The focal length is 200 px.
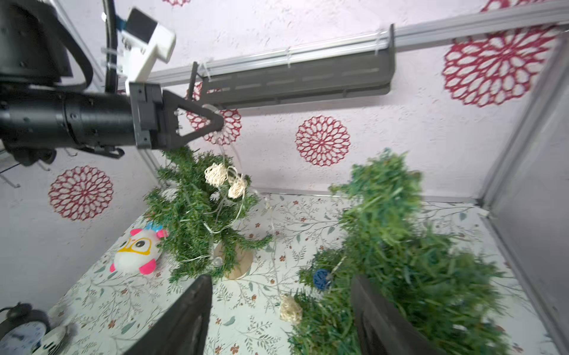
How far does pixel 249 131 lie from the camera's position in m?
0.677

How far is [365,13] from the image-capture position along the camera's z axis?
0.418 meters

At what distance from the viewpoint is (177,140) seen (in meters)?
0.246

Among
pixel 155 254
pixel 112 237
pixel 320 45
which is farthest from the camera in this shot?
pixel 112 237

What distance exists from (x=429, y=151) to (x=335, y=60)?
359 mm

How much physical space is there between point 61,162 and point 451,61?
1086 mm

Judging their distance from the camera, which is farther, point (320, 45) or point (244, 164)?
point (244, 164)

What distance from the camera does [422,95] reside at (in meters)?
0.481

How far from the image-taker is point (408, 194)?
12.9cm

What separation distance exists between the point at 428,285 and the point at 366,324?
0.138m

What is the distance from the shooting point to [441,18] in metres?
0.392

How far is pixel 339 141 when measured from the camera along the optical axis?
24.14 inches

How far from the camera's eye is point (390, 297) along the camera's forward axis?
0.177 meters

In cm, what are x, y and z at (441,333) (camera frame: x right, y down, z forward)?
(13.2, 12.4, 16.4)

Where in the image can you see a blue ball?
(321, 278)

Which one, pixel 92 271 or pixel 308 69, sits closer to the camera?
pixel 308 69

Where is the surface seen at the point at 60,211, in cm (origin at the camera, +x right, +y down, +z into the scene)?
(-69.1, 11.1, 61.8)

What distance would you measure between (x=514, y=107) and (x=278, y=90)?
0.534 metres
